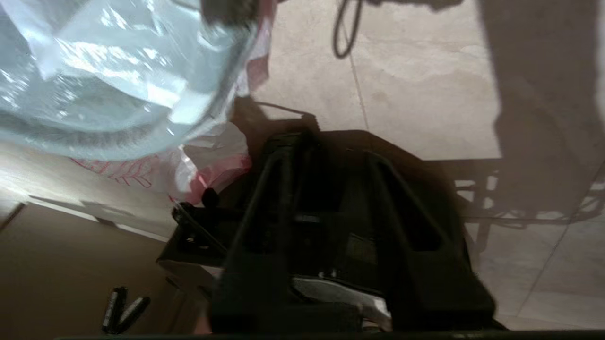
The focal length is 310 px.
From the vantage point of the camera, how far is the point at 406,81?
0.39 meters

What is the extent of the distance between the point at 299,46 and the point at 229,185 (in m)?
0.21

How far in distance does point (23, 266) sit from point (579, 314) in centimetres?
148.9

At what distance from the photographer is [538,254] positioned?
58.5 centimetres

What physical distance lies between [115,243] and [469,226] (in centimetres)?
104.8

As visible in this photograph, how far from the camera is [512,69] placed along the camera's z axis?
0.34 m

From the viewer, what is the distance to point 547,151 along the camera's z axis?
413 mm

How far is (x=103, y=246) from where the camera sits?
0.99 metres

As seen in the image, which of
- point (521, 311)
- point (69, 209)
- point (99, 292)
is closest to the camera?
point (521, 311)

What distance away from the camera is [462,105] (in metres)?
0.40

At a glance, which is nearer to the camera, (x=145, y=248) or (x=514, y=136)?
(x=514, y=136)

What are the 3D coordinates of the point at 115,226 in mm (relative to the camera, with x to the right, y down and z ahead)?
(-650, 199, 1043)

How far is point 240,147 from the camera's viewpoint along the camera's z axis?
1.461ft

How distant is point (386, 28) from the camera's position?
0.35 metres

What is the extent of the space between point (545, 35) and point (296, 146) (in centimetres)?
30.7

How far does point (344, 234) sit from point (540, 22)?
0.29 metres

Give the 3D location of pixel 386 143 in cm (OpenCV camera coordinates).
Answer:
(13.0, -4.0, 48.1)

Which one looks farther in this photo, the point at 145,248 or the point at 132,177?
the point at 145,248

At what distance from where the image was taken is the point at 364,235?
335 millimetres

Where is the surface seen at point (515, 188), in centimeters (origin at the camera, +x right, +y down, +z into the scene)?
(33.5, 3.1, 47.7)

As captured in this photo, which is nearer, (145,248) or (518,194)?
(518,194)

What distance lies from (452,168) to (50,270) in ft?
3.69

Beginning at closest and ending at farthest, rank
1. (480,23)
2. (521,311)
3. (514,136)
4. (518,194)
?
(480,23) < (514,136) < (518,194) < (521,311)
